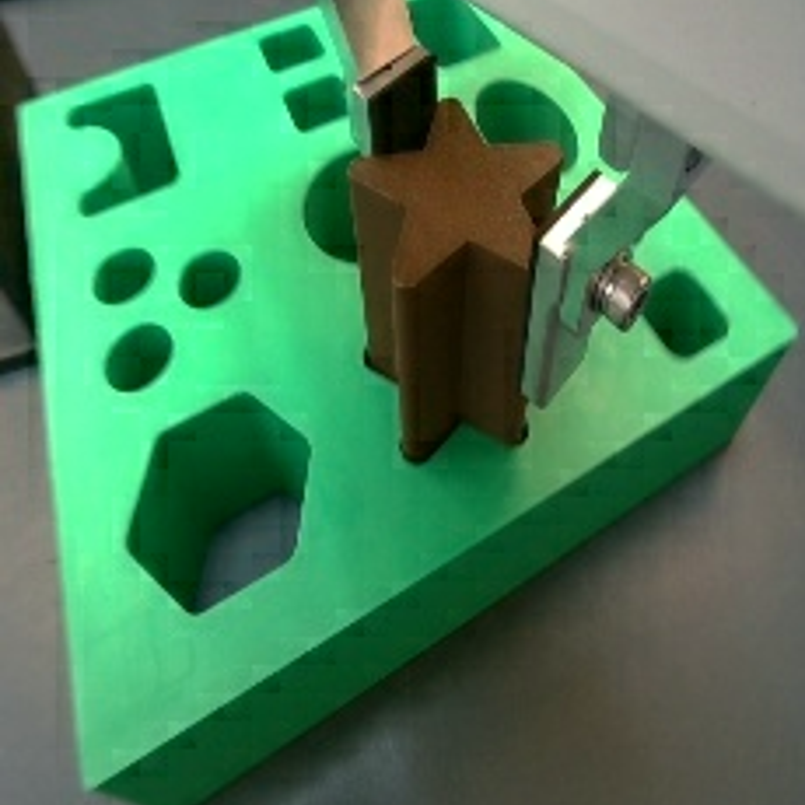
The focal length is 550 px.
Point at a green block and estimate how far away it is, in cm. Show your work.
Location: (201, 320)
Edge pixels: (112, 74), (479, 612)
Size in pixels = √((479 − 112)² + (612 − 74)²) = 651 px
True size ≈ 23.8 cm
Distance = focal length × true size / size in pixels = 550 × 23.8 / 651 = 20.1 cm
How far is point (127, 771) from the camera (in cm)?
12.6
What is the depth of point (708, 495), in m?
0.211
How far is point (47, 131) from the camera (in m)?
0.229
